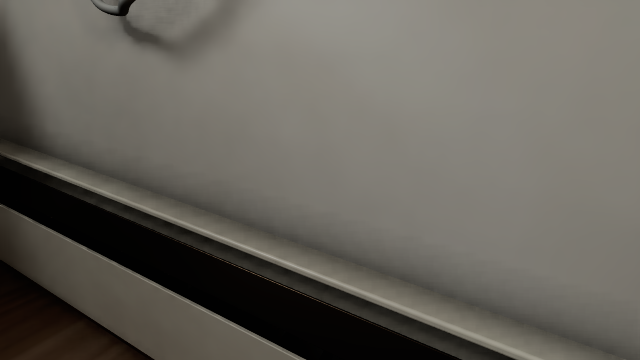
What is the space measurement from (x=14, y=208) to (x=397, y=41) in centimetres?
59.3

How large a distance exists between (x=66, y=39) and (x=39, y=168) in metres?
0.177

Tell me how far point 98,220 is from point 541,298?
449 mm

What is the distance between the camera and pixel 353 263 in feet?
0.904

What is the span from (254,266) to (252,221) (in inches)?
1.99

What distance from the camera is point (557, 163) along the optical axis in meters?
0.195

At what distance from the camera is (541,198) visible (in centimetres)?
20.3

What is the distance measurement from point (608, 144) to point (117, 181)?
1.606 ft

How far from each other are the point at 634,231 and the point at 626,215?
1.1 centimetres

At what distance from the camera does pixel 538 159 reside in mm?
199

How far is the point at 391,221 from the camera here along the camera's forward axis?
252 millimetres

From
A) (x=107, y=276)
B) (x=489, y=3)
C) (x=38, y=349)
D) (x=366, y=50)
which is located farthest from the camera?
(x=38, y=349)

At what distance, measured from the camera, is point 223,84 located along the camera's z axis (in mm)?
292

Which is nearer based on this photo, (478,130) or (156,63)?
(478,130)

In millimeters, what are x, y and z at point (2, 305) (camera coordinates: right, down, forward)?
(-453, 179, 428)

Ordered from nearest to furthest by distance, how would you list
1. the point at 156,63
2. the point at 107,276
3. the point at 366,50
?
the point at 366,50 → the point at 156,63 → the point at 107,276

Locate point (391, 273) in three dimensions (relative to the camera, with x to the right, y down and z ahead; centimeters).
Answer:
(6.3, 8.2, 26.3)

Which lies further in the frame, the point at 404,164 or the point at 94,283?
the point at 94,283

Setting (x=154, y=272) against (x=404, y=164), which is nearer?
(x=404, y=164)

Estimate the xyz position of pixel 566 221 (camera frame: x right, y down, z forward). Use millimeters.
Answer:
(164, 28, 200)

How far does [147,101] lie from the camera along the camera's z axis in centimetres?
34.2

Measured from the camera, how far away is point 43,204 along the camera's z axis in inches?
15.71

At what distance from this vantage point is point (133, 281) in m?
0.326
